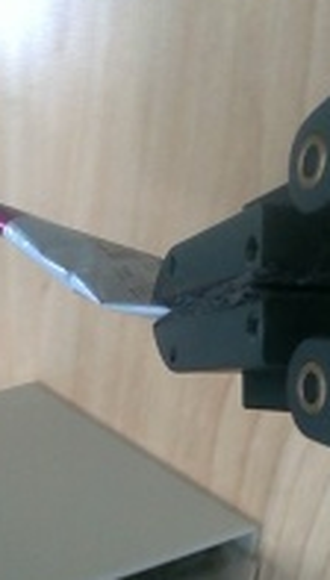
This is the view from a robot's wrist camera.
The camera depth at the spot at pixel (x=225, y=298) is 4in.
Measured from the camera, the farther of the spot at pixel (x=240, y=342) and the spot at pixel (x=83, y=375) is the spot at pixel (x=83, y=375).
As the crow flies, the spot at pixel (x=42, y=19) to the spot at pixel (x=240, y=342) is 8in.
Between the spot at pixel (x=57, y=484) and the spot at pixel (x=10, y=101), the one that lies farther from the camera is the spot at pixel (x=10, y=101).
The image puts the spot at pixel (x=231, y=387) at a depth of 8in.
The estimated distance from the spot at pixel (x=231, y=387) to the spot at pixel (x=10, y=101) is 6in.
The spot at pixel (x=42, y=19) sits 10in from the camera.
